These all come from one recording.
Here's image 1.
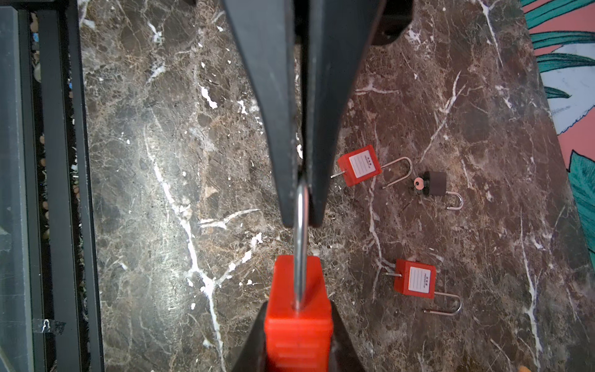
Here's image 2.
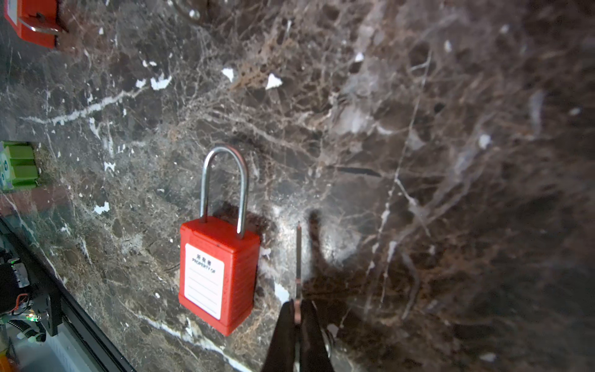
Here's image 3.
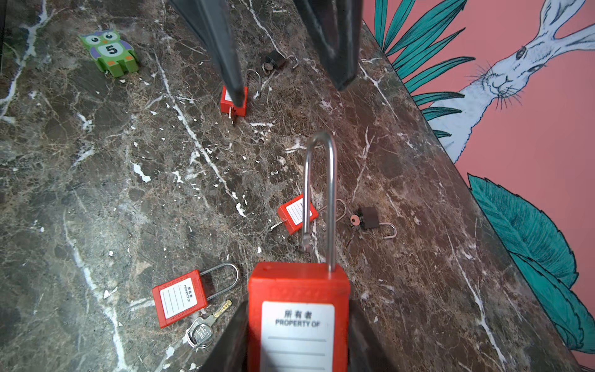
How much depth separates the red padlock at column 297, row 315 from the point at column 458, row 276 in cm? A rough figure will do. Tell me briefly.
Depth difference is 27 centimetres.
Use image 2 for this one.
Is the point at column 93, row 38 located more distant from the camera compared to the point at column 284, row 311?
yes
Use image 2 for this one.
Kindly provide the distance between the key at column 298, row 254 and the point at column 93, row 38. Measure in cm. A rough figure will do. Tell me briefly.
Straight line: 22 centimetres.
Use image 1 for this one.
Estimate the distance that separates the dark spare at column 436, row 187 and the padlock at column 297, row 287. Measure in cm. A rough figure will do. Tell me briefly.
roughly 31 centimetres
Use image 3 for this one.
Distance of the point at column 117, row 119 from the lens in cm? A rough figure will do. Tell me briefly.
29 centimetres or so.
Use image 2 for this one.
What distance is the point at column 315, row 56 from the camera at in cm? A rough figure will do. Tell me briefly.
The camera is 9 centimetres from the point at column 315, row 56.
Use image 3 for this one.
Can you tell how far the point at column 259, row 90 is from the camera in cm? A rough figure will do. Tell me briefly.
Estimated at 38 centimetres.
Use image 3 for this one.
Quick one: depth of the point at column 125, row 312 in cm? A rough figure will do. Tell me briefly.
It's roughly 22 centimetres from the lens.
